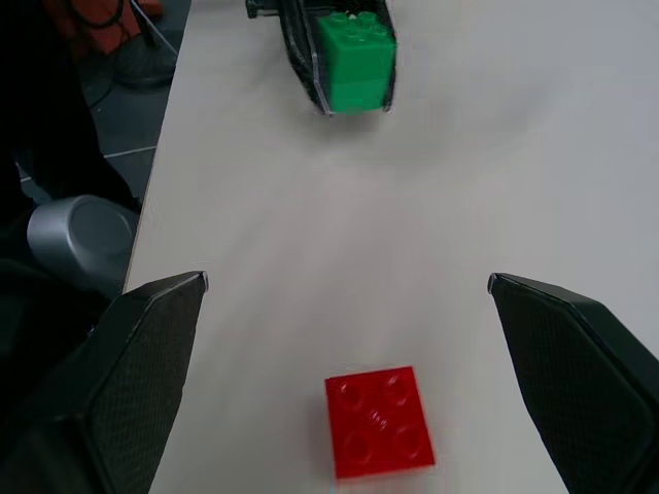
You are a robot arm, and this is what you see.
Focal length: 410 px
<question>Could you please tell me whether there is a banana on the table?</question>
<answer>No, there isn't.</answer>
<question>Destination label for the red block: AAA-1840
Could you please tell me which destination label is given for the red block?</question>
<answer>AAA-1840</answer>
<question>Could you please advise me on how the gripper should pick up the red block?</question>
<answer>Center the open fingers around two opposite flat sides and close them gently.</answer>
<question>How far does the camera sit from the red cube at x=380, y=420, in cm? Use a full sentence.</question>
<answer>The red cube at x=380, y=420 sits 12.7 cm from the camera.</answer>
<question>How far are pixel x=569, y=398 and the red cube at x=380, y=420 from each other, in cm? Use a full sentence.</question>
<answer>Going straight from pixel x=569, y=398 to the red cube at x=380, y=420 covers 6.8 cm.</answer>
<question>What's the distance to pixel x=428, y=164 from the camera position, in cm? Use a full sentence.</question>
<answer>The z-distance from the camera to pixel x=428, y=164 is 23.9 cm.</answer>
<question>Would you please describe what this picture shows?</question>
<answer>A wrist or gripper camera looks down at a pale tabletop with a red studded block between two dark gripper fingers, while a green block sits in another dark gripper or holder near the top.</answer>
